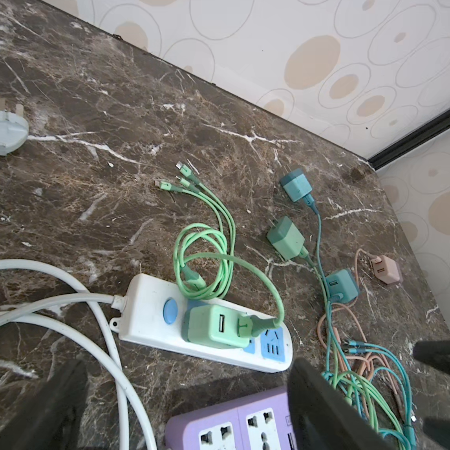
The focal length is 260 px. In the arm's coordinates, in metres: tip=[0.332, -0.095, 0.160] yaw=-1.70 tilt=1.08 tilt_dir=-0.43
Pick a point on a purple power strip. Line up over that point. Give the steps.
Purple power strip: pixel (185, 426)
Spot straight below the gripper: (89, 385)
Gap right in the picture: about 0.071 m
Gap up in the picture: about -0.026 m
Picture right, in the arm's axes = (cos(yaw), sin(yaw)) = (cos(-1.70), sin(-1.70)) = (-0.129, -0.992)
Picture up, in the arm's axes = (-sin(yaw), cos(yaw)) = (0.992, -0.129)
Move = gap right * picture right + gap up * picture up = 0.071 * (-0.129, -0.992) + (-0.026) * (0.992, -0.129) = (-0.035, -0.067) m
New position = tip + move = (0.332, -0.095) + (-0.035, -0.067) = (0.297, -0.162) m
Length of the move = sqrt((-0.035)^2 + (-0.067)^2) = 0.076 m
Lined up before moving (within 0.02 m)? 0.076 >= 0.02, so no
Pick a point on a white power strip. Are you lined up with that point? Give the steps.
White power strip: pixel (149, 324)
Spot straight below the gripper: (89, 385)
Gap right in the picture: about 0.034 m
Gap up in the picture: about 0.041 m
Picture right, in the arm's axes = (cos(yaw), sin(yaw)) = (cos(-1.70), sin(-1.70)) = (-0.129, -0.992)
Picture up, in the arm's axes = (-sin(yaw), cos(yaw)) = (0.992, -0.129)
Move = gap right * picture right + gap up * picture up = 0.034 * (-0.129, -0.992) + 0.041 * (0.992, -0.129) = (0.036, -0.039) m
New position = tip + move = (0.332, -0.095) + (0.036, -0.039) = (0.368, -0.134) m
Length of the move = sqrt(0.036^2 + (-0.039)^2) = 0.053 m
Lined up (within 0.02 m)? 0.053 >= 0.02, so no
